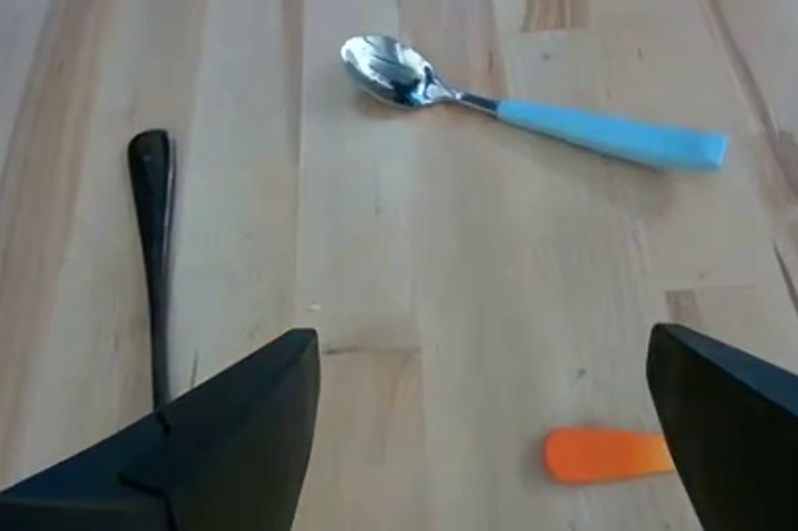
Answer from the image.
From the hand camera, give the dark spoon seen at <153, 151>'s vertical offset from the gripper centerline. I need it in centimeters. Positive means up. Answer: 0.3
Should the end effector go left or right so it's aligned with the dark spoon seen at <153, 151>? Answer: left
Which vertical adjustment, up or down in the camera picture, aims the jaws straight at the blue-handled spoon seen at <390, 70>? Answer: up
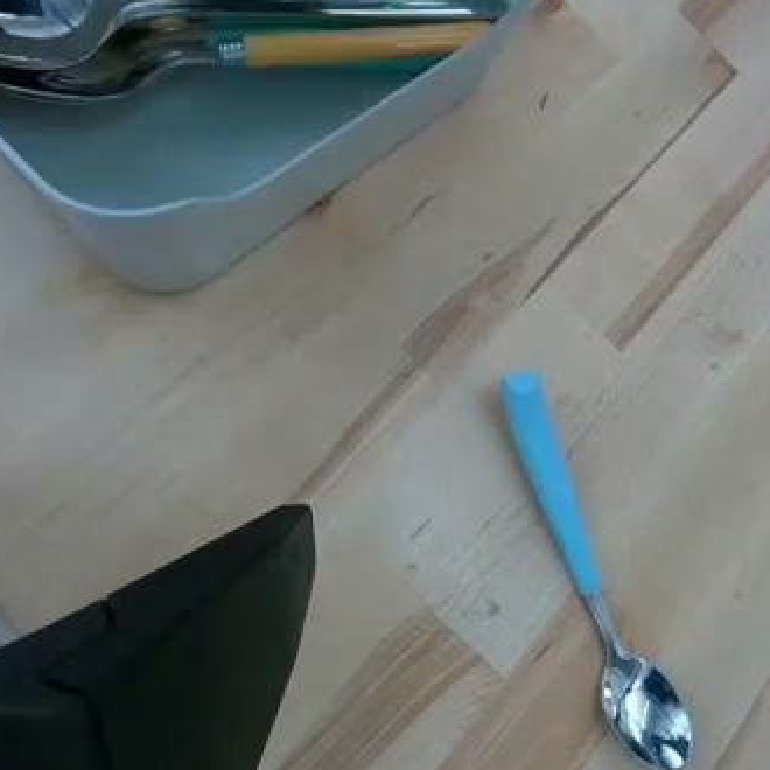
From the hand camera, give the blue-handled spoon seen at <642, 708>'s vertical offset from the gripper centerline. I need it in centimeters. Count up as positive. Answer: -14.6
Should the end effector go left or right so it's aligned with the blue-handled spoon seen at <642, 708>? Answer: right
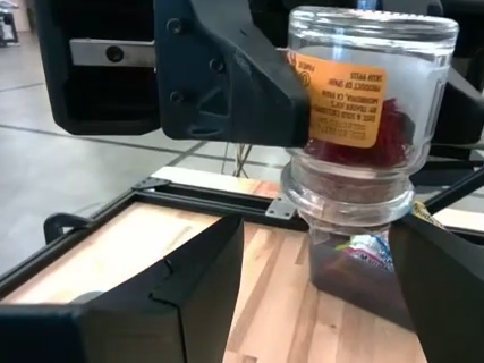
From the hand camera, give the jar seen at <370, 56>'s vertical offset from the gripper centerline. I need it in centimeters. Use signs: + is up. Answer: 5.0
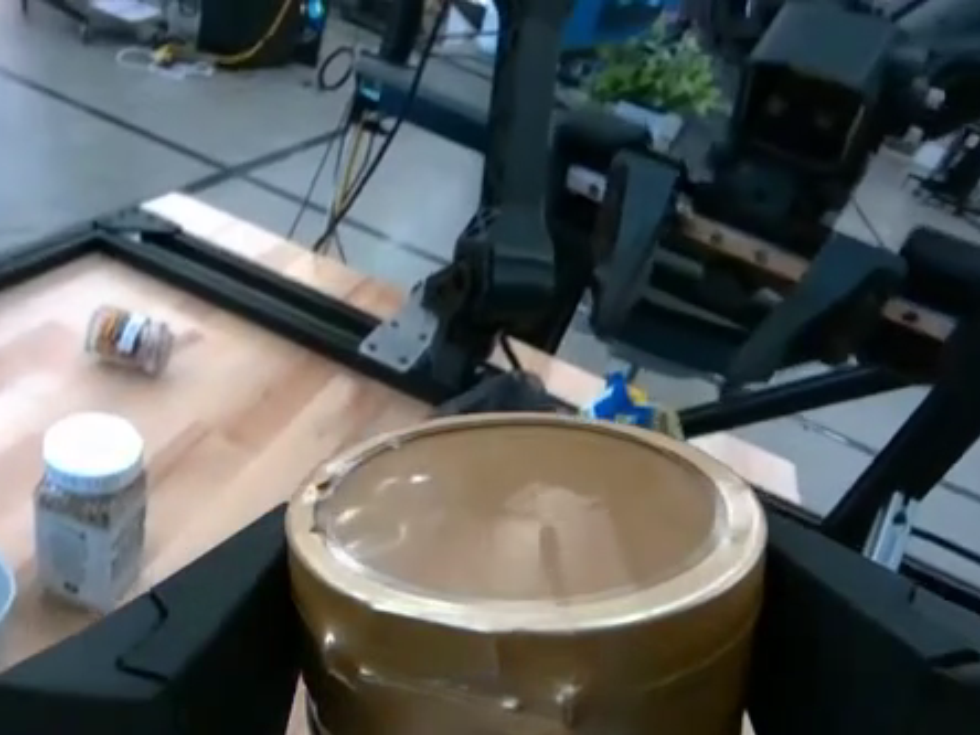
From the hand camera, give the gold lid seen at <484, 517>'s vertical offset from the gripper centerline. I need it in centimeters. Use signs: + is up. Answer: 1.2
